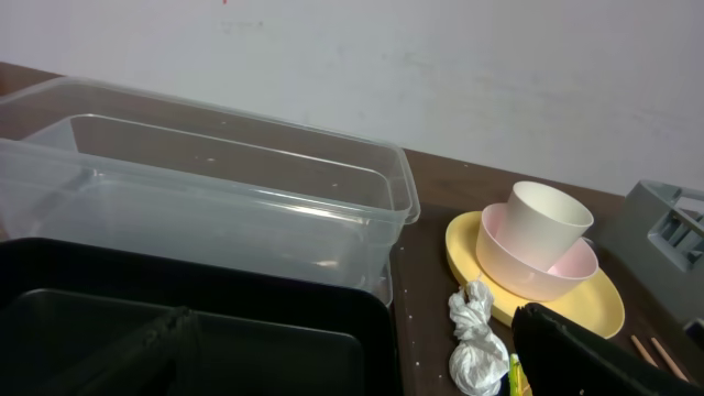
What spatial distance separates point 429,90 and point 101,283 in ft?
1.621

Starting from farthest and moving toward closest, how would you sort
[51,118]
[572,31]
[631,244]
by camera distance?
1. [572,31]
2. [631,244]
3. [51,118]

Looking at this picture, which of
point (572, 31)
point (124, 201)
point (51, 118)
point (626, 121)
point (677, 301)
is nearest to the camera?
point (124, 201)

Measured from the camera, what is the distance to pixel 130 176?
0.767 feet

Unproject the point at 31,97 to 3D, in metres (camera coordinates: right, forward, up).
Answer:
(-0.259, 0.282, 0.081)

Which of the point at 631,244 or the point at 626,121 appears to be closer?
the point at 631,244

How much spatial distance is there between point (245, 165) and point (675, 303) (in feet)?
1.532

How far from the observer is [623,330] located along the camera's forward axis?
352mm

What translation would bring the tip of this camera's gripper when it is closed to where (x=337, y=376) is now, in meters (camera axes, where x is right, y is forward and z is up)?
(-0.012, 0.154, -0.091)

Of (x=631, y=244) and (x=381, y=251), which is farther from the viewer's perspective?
(x=631, y=244)

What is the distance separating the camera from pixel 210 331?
0.257m

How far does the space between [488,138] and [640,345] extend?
36.9 cm

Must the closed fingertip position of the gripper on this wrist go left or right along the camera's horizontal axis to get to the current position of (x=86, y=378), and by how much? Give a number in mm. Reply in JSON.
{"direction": "left", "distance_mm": 44}

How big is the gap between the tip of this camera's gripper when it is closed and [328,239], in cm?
17.6

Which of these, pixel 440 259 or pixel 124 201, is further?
pixel 440 259

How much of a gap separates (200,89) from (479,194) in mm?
472

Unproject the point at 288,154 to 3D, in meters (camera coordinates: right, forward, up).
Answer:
(-0.068, 0.365, 0.045)

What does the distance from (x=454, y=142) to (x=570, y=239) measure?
32.0cm

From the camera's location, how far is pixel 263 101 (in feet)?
1.925

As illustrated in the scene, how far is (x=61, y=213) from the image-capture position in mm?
259

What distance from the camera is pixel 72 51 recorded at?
0.553 metres

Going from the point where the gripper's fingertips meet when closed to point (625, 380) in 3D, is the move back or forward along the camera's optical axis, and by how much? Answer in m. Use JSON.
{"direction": "back", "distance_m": 0.036}

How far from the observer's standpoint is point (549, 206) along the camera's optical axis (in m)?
0.362

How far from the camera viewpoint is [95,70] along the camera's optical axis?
0.568 meters

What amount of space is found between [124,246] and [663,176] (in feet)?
2.707

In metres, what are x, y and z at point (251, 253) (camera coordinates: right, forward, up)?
(-0.081, 0.279, -0.043)

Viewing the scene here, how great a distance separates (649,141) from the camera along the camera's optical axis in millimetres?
605
